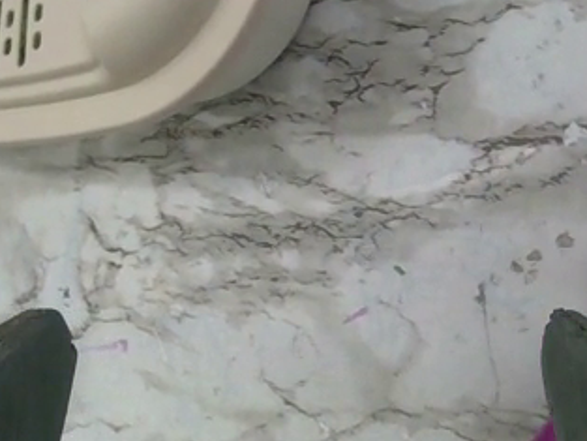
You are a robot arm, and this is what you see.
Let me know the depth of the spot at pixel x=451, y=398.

approx. 298mm

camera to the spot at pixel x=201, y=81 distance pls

approx. 255mm

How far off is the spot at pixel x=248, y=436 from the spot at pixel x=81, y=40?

approx. 171mm

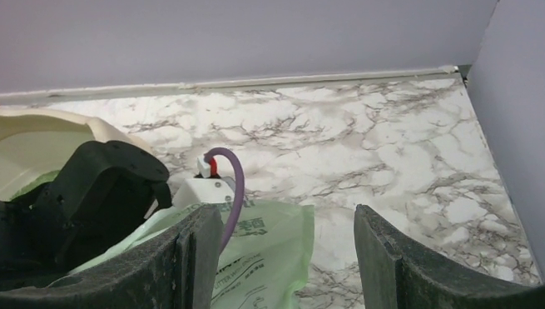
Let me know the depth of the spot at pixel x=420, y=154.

approx. 565mm

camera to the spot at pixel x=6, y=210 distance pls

approx. 274mm

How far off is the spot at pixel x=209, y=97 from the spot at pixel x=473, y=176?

approx. 477mm

